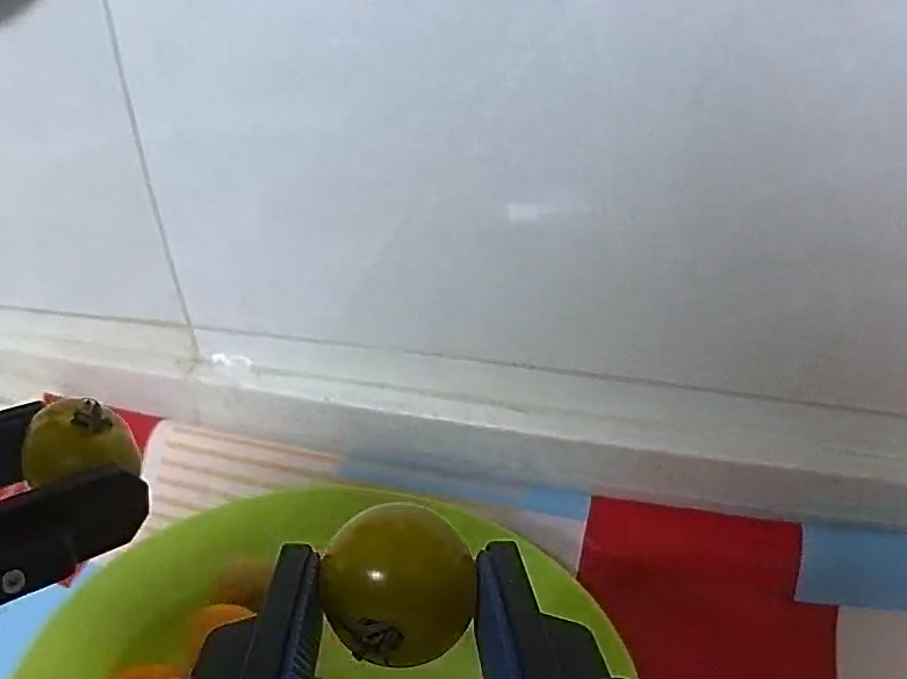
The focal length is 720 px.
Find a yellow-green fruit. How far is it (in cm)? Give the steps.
Position in the image: (396, 586)
Edge pixels: (346, 525), (449, 647)
Size in the image = √((449 − 346)² + (647 − 525)²) = 160 px
True size ≈ 2.5 cm
Depth = focal length × true size ÷ size in the image = 720 × 2.5 ÷ 160 = 11.2 cm
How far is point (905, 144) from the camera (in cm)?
16.7
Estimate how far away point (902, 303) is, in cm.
19.6
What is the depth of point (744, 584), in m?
0.232
